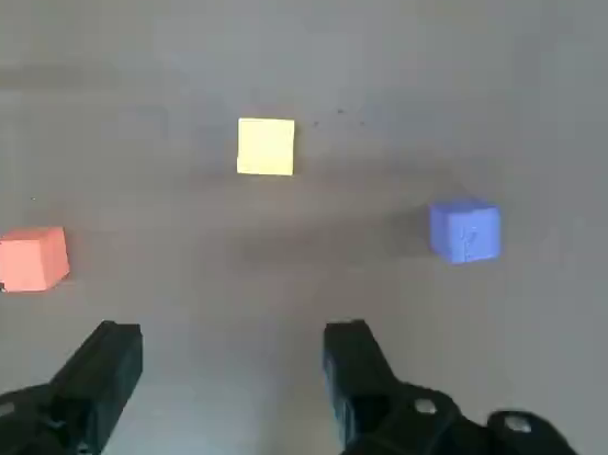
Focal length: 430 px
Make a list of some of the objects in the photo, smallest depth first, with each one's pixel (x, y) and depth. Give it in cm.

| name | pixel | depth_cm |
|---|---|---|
| yellow cube | [266, 146] | 46.4 |
| blue cube | [466, 230] | 47.2 |

